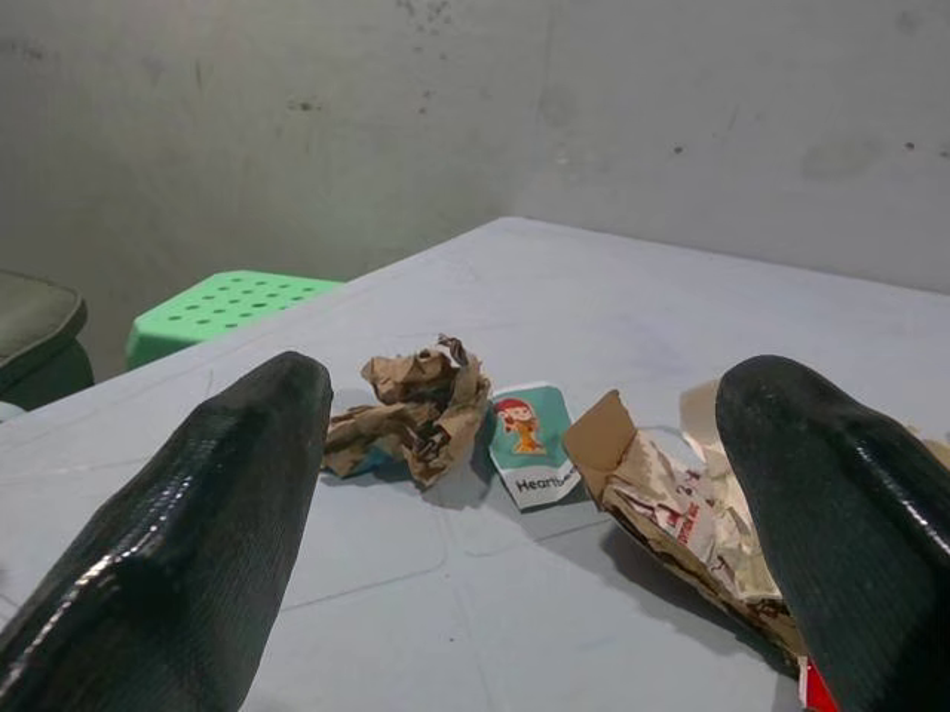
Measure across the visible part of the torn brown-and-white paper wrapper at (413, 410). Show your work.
True size ≈ 7.2 cm
Edge pixels: (381, 463), (457, 340)
Size in pixels = √((457 - 381)² + (463 - 340)²) = 145 px
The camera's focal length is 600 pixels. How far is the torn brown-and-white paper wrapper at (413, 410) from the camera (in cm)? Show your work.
Distance = focal length · true size / size in pixels = 600 · 7.2 / 145 = 29.8 cm
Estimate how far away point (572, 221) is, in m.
0.87
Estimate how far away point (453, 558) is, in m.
0.25
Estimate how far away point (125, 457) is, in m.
0.29
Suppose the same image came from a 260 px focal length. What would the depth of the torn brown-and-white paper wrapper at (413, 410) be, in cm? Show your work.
Distance = focal length · true size / size in pixels = 260 · 7.2 / 145 = 12.9 cm
